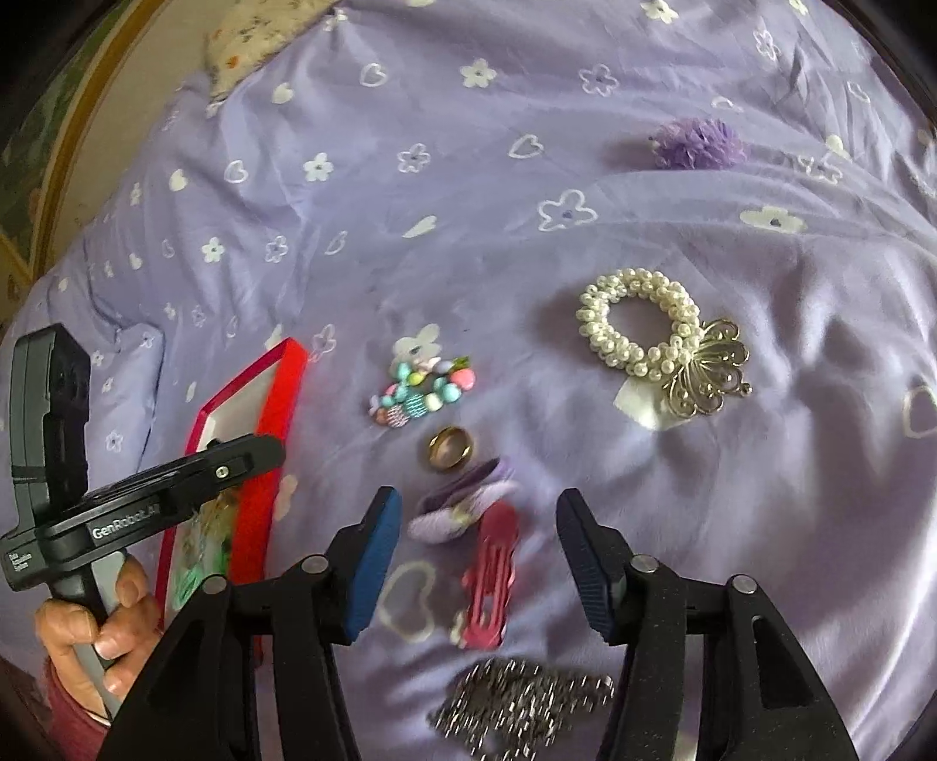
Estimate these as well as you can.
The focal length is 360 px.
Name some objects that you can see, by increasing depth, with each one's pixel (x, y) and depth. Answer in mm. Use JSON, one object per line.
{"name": "red hair clip", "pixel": [488, 583], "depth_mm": 123}
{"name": "colorful bead bracelet", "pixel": [700, 363], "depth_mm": 130}
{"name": "purple fabric bow", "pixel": [446, 513], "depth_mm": 135}
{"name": "white pearl bracelet", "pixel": [656, 364], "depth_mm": 140}
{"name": "gold ring", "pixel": [451, 447], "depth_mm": 175}
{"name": "colorful bead bracelet", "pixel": [419, 390], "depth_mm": 205}

